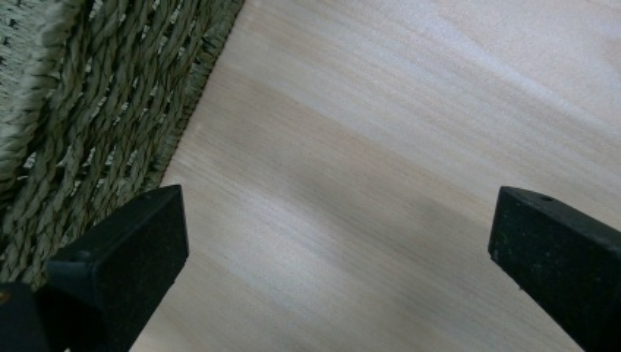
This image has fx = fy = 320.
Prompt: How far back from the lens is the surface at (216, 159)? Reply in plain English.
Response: 5.7 inches from the camera.

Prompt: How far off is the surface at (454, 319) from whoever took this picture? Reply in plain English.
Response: 5.0 inches, roughly.

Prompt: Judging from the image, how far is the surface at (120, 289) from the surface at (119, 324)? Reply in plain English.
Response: Somewhere around 0.3 inches.

